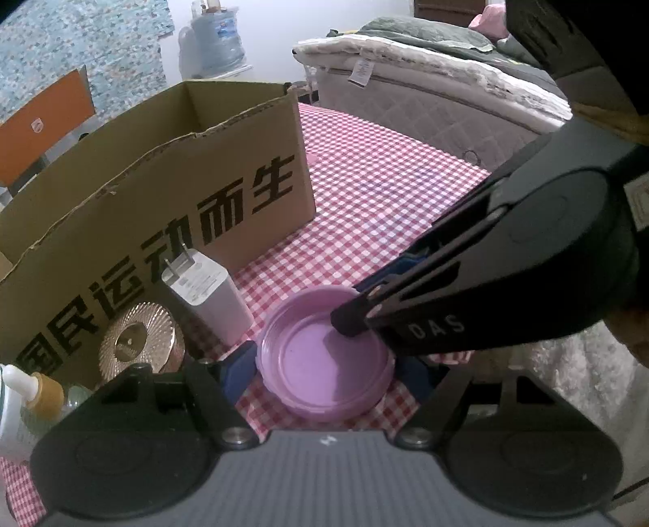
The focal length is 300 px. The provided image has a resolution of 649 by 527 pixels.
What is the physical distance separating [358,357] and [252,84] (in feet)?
0.64

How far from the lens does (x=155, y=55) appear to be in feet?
3.80

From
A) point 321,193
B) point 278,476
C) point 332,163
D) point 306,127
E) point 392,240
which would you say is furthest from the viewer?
point 306,127

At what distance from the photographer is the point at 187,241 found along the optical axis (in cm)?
16.9

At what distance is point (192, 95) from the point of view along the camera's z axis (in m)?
0.28

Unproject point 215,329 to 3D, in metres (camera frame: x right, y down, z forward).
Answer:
(-0.065, 0.032, 0.164)

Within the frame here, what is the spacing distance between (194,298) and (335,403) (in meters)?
0.09

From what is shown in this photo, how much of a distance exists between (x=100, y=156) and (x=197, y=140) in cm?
22.6

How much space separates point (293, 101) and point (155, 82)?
1.79 metres

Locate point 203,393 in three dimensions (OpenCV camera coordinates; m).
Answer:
(-0.035, 0.034, 0.076)

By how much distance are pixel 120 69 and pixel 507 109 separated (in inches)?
71.50

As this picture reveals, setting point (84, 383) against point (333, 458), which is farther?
point (84, 383)

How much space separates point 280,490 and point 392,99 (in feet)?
2.23

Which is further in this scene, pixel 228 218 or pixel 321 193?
pixel 321 193

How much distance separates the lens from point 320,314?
16.3 centimetres

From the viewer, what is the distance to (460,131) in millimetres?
485

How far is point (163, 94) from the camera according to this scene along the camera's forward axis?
10.28 inches

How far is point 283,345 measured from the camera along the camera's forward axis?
6.10 inches

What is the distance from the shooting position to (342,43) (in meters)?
0.53

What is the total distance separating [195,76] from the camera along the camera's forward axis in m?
1.42

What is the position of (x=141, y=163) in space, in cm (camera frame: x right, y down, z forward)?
(-9.2, -5.5, 12.1)

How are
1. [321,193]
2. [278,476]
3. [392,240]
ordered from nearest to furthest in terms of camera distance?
[278,476] → [392,240] → [321,193]

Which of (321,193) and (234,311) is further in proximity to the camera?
(321,193)
